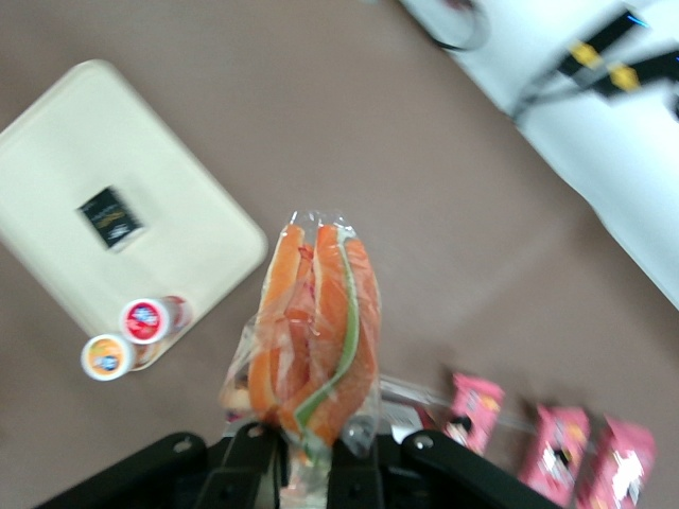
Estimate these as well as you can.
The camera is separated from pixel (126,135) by 57.1 cm.
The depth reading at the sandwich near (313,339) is 12.4 cm.
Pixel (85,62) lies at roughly 57.5 cm from the camera.
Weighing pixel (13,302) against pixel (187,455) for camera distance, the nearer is pixel (187,455).
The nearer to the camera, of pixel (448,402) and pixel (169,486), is pixel (169,486).
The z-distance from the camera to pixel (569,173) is 56.6 cm.
